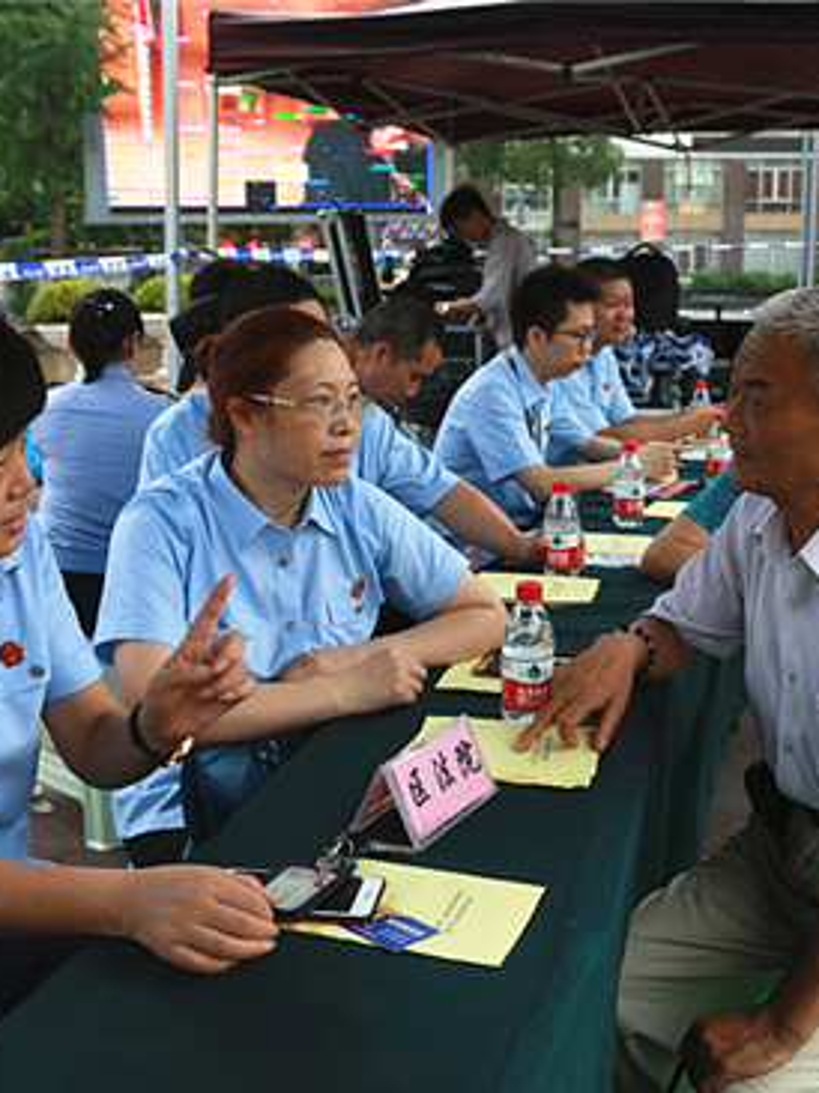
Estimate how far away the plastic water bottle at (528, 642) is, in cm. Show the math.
Edge pixels: (527, 578), (527, 723)
Actual size ≈ 23.2 cm
Apparent size = 723 - 578 = 145 px
Focal length ≈ 1150 px
Distance = focal length × actual size / apparent size = 1150 × 23.2 / 145 = 184.0 cm
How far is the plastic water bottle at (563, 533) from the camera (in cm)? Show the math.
Edge pixels: (561, 480), (564, 575)
Actual size ≈ 23.0 cm
Apparent size = √((564 - 561)² + (575 - 480)²) = 95 px
Distance = focal length × actual size / apparent size = 1150 × 23.0 / 95 = 278.4 cm
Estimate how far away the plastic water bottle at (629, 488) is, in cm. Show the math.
Edge pixels: (633, 440), (625, 527)
Actual size ≈ 24.7 cm
Apparent size = √((633 - 625)² + (527 - 440)²) = 87 px
Distance = focal length × actual size / apparent size = 1150 × 24.7 / 87 = 326.5 cm
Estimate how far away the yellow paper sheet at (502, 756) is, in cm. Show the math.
Edge pixels: (410, 740), (598, 764)
Actual size ≈ 27.6 cm
Apparent size = √((598 - 410)² + (764 - 740)²) = 190 px
Distance = focal length × actual size / apparent size = 1150 × 27.6 / 190 = 167.1 cm
